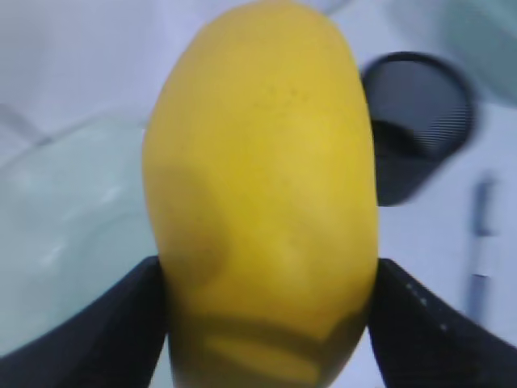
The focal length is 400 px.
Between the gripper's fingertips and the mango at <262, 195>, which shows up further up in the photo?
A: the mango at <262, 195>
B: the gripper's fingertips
A: the mango at <262, 195>
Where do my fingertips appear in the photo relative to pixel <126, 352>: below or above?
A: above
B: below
A: above
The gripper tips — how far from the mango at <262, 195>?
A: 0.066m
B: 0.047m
B: 0.047m
